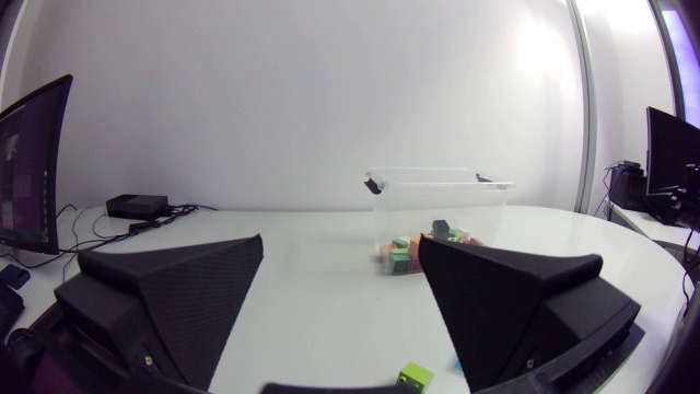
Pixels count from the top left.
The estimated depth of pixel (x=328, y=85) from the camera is 74.7 cm.
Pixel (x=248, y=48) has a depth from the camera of 69.7 cm.
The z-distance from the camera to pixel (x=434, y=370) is 20.6 cm.
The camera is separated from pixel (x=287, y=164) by 78.0 cm.
